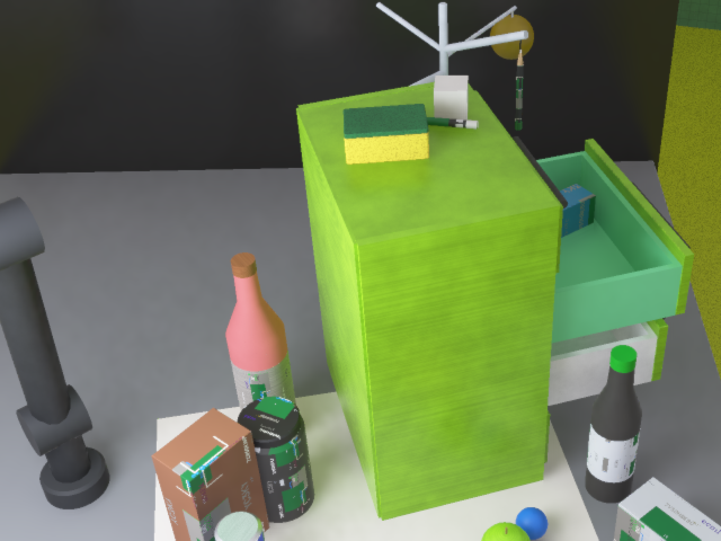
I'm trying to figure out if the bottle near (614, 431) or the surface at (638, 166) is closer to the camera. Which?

The bottle near (614, 431) is closer to the camera.

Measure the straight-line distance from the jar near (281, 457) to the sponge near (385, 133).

Straight line: 0.41 m.

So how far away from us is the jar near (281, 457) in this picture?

The jar near (281, 457) sits about 1.23 m away.

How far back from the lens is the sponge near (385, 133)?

I'd estimate 1.14 m.

